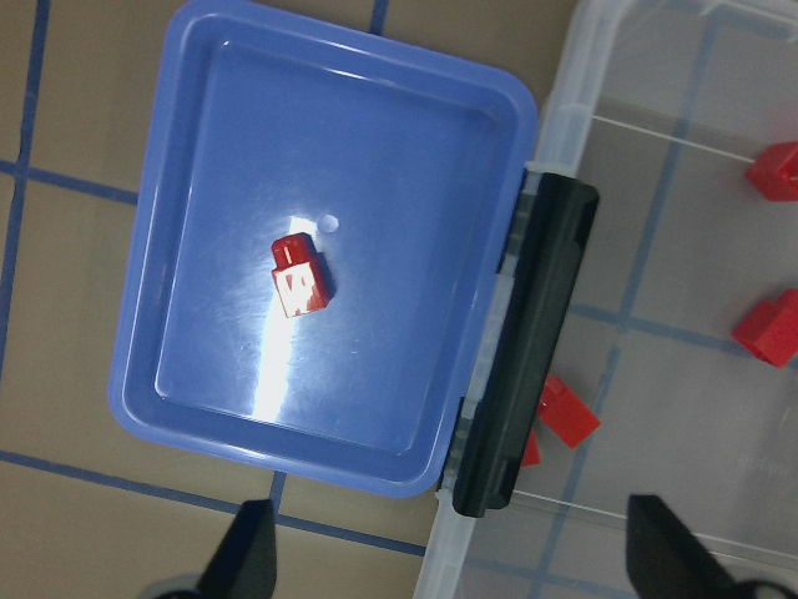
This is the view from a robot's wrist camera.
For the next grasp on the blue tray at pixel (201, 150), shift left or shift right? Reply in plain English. The side of the gripper that the blue tray at pixel (201, 150) is on is the left.
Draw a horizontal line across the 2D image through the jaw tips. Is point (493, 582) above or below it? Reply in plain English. Point (493, 582) appears below the jaw tips in the 2D image.
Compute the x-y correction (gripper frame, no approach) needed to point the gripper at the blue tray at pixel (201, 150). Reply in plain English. The alignment correction needed for the blue tray at pixel (201, 150) in the end effector's frame is 164 mm to the left and 139 mm up.
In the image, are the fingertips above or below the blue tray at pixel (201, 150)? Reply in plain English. The fingertips appear below the blue tray at pixel (201, 150) in the image.
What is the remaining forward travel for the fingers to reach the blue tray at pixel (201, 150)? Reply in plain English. Depth-wise, along the approach, the blue tray at pixel (201, 150) lies in front of the fingers by 287 mm.
